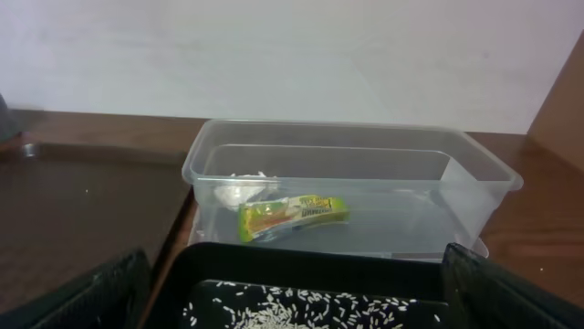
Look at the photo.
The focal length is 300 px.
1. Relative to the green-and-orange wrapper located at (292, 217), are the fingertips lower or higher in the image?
lower
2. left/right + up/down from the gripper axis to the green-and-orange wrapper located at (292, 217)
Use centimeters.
0.2 cm to the right and 11.1 cm down
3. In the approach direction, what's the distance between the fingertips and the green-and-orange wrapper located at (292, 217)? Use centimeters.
18.9 cm
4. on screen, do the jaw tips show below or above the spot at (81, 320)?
above
